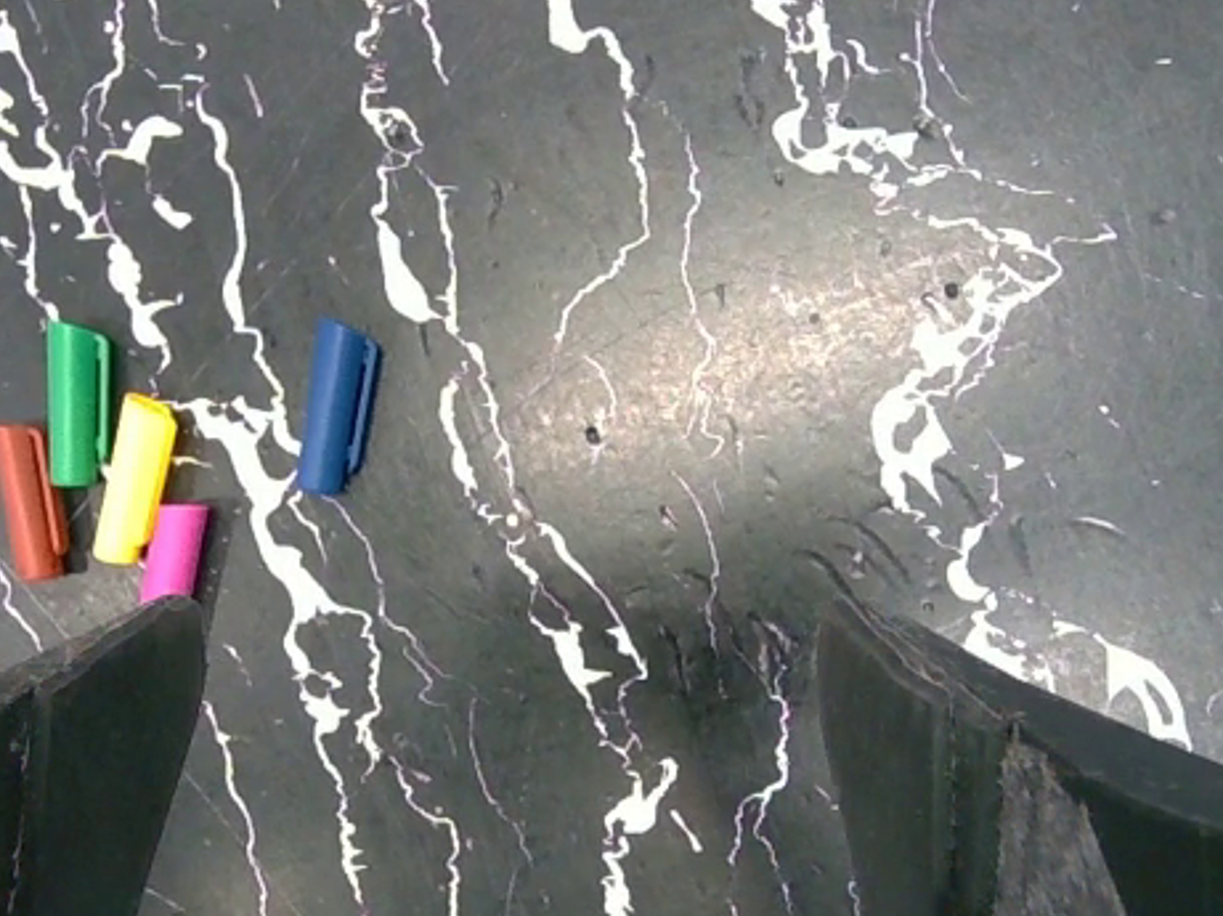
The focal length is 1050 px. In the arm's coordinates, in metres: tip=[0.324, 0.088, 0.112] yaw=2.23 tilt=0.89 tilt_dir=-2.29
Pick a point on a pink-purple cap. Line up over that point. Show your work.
Pink-purple cap: pixel (176, 548)
Going straight down, the gripper lands at: (614, 565)
Offset right in the image ≈ -0.107 m
Offset up in the image ≈ 0.003 m
Image right, in the arm's axes = (cos(yaw), sin(yaw)) = (cos(2.23), sin(2.23)) = (-0.612, 0.790)
Image up, in the arm's axes = (-sin(yaw), cos(yaw)) = (-0.790, -0.612)
Move = offset right * image right + offset up * image up = -0.107 * (-0.612, 0.790) + 0.003 * (-0.790, -0.612) = (0.063, -0.086) m
New position = tip + move = (0.324, 0.088) + (0.063, -0.086) = (0.387, 0.002) m
Distance to move = sqrt(0.063^2 + (-0.086)^2) = 0.107 m
Lined up before moving (within 0.02 m)? 0.107 >= 0.02, so no
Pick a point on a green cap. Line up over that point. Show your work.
Green cap: pixel (80, 357)
Going straight down, the gripper lands at: (614, 565)
Offset right in the image ≈ -0.132 m
Offset up in the image ≈ 0.050 m
Image right, in the arm's axes = (cos(yaw), sin(yaw)) = (cos(2.23), sin(2.23)) = (-0.612, 0.790)
Image up, in the arm's axes = (-sin(yaw), cos(yaw)) = (-0.790, -0.612)
Move = offset right * image right + offset up * image up = -0.132 * (-0.612, 0.790) + 0.050 * (-0.790, -0.612) = (0.041, -0.135) m
New position = tip + move = (0.324, 0.088) + (0.041, -0.135) = (0.365, -0.047) m
Distance to move = sqrt(0.041^2 + (-0.135)^2) = 0.141 m
Lined up before moving (within 0.02 m)? 0.141 >= 0.02, so no
